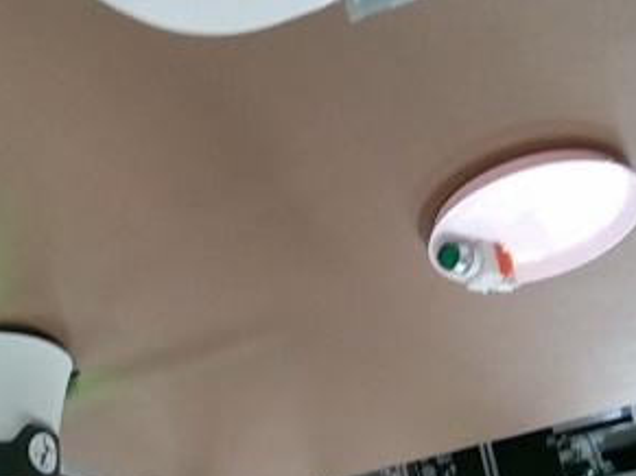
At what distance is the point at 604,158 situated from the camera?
67.2cm

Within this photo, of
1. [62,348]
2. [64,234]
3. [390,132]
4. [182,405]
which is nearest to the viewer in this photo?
[390,132]

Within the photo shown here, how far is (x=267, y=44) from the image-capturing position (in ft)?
1.748

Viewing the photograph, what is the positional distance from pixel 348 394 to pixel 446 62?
552 millimetres

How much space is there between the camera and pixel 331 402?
3.414 ft

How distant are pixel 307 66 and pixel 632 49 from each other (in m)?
0.219

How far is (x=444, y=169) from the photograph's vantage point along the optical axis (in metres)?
0.668

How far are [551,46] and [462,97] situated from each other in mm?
66

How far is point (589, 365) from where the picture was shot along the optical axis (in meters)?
1.059

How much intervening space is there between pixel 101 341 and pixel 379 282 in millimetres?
278

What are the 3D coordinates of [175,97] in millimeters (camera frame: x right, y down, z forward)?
(-93, -91, 559)

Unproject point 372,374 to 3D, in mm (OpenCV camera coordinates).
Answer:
(63, 161, 986)

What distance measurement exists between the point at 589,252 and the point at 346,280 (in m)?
0.221

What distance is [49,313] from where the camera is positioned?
76.5 centimetres

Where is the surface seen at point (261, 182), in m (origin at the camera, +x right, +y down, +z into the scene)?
(-0.044, -0.041, 0.650)

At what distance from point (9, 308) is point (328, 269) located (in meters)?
0.290

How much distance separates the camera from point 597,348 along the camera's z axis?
1.015 metres

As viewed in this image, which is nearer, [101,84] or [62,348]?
[101,84]

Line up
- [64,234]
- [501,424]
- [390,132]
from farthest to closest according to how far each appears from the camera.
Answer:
[501,424] → [64,234] → [390,132]

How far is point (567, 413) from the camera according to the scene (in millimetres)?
1205

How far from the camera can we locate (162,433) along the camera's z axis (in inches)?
41.30

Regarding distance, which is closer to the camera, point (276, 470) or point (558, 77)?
point (558, 77)

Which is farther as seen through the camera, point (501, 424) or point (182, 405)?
point (501, 424)
